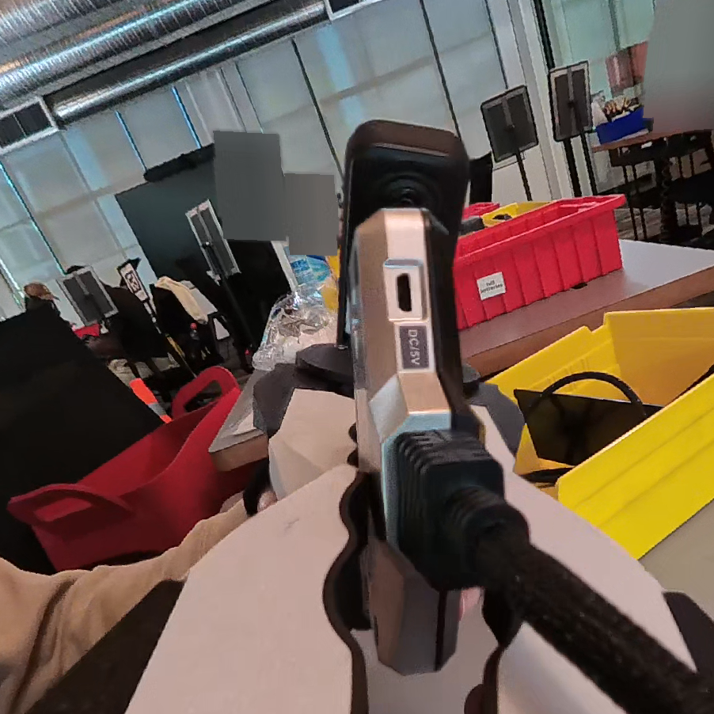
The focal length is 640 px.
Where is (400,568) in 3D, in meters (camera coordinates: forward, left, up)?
(0.113, -0.009, -0.041)

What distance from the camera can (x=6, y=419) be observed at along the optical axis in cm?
119.0

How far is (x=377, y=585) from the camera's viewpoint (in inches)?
4.80

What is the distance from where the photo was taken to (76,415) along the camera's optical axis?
1.280m

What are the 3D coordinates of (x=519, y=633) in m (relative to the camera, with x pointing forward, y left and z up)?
(0.078, -0.022, -0.038)

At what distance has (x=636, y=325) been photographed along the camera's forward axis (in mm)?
630

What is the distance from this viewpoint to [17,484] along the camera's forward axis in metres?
1.120

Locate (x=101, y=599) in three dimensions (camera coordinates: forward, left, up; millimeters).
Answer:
(388, 156, -156)

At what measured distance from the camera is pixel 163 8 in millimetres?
5869

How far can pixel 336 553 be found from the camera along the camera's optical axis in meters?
0.096

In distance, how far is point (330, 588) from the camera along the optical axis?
0.291 ft

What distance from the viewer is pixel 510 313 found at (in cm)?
101.1
